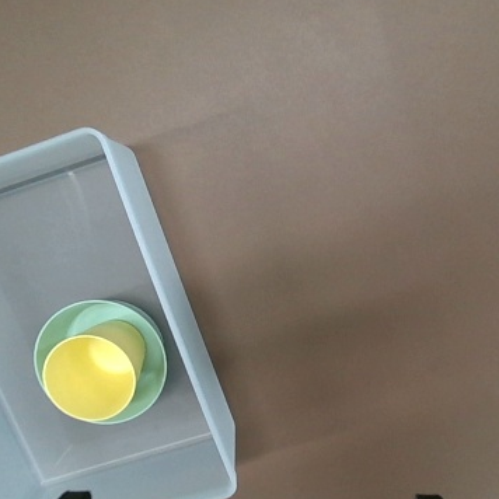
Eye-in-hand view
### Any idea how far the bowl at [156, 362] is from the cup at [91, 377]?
7.1 cm

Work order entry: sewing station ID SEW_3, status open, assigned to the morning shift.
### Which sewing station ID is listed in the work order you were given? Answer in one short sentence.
The sewing station ID is SEW_3.

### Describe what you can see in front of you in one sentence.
A yellow cup lies tilted in a light green bowl inside a grey bin on a plain brown surface.

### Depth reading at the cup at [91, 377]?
47.3 cm

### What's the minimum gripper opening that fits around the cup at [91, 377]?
8.8 cm

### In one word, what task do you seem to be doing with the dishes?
Tidying

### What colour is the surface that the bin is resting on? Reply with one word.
Brown

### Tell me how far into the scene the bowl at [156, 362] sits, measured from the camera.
52.9 cm

